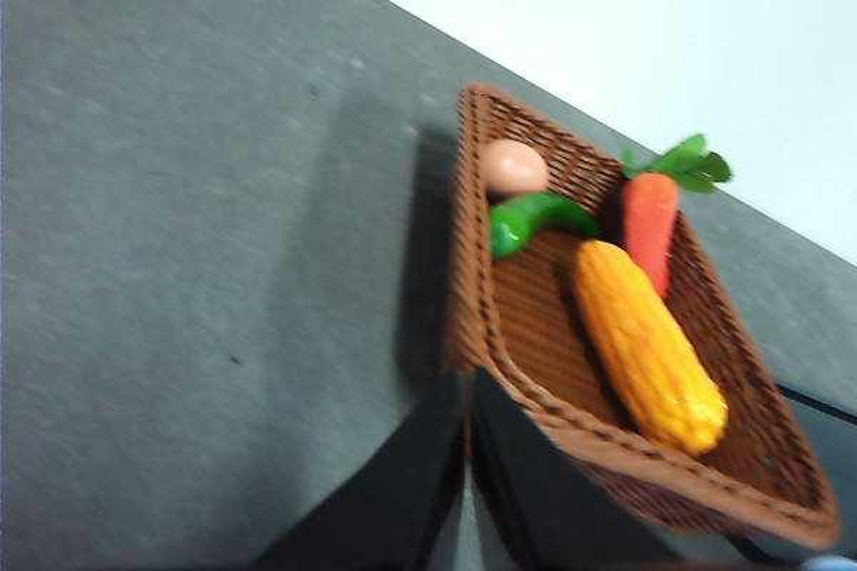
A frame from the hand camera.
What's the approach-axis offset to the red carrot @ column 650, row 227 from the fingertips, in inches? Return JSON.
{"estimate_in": 12.0}
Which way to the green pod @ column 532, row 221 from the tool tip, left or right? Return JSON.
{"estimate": "right"}
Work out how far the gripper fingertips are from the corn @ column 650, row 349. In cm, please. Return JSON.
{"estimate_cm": 23.0}
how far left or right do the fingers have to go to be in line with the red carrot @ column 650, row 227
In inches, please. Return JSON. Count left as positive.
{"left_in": -4.8}
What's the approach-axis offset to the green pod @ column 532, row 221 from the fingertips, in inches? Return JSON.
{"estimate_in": 10.4}
